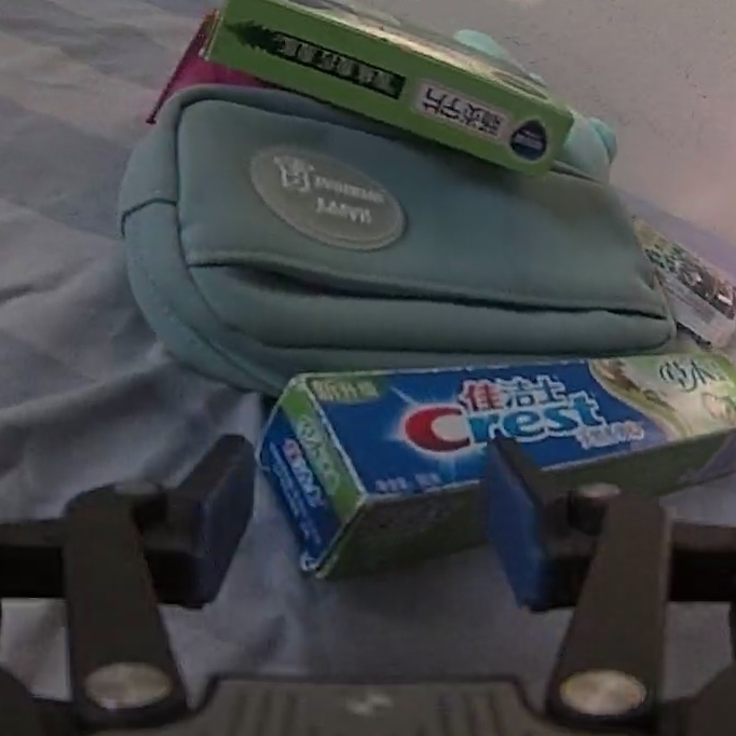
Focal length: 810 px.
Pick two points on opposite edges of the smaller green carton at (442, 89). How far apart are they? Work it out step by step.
Physical span ≈ 12.6 cm
Edge pixels: (222, 8), (567, 135)
Apparent span = sqrt((567 - 222)^2 + (135 - 8)^2) = 368 px
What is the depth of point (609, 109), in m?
0.54
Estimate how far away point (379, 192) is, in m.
0.26
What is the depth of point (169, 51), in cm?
40.5
